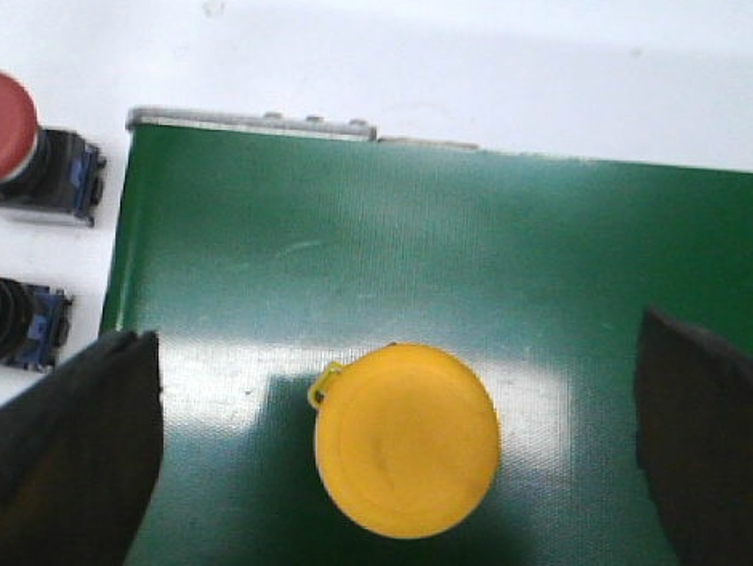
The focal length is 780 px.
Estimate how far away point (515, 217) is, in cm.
24.4
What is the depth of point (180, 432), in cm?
22.6
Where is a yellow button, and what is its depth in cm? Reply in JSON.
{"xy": [404, 441], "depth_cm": 14.2}
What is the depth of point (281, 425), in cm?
22.7
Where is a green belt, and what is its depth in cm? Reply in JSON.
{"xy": [603, 263], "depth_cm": 24.1}
